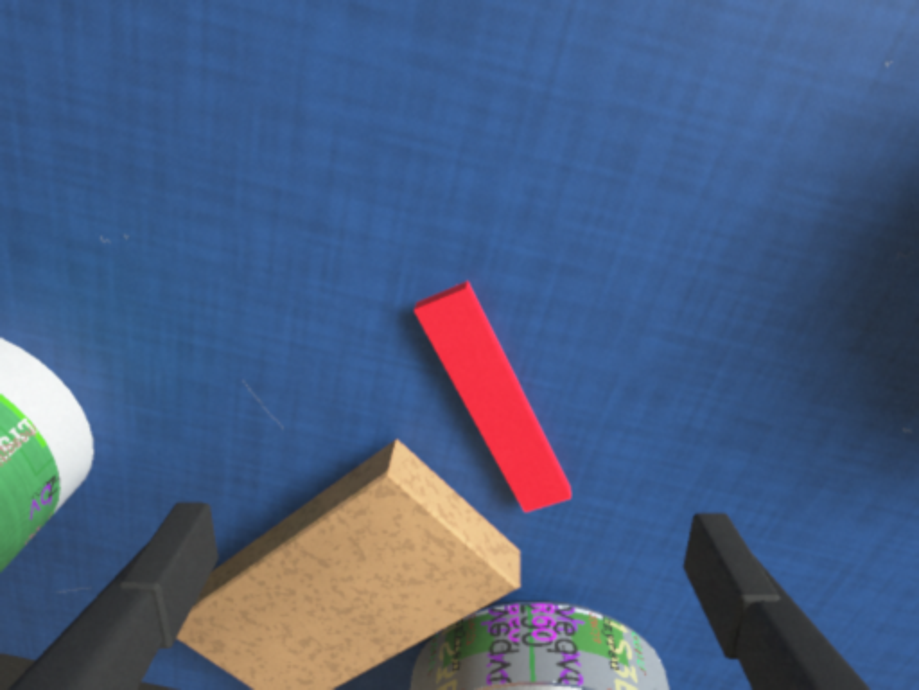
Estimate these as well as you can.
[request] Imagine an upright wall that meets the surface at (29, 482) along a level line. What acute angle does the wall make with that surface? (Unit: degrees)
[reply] 0°
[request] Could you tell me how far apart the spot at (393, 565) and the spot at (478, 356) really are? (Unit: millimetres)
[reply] 66 millimetres
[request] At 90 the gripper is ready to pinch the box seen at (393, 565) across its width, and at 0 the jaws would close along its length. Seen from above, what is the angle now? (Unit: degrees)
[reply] 43°
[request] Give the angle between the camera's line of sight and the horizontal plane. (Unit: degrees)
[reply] 62°
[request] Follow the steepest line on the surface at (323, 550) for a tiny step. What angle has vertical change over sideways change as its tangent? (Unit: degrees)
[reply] 0°
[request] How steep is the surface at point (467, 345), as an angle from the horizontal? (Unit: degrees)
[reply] 0°
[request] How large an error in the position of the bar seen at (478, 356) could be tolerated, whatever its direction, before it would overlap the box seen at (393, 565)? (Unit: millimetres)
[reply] 13 millimetres
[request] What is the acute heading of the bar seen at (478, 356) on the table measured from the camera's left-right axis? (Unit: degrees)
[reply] 65°
